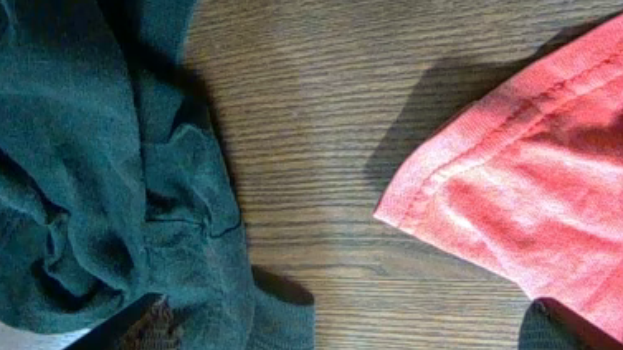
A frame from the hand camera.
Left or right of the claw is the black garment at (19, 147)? left
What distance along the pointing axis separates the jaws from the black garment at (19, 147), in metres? 0.072
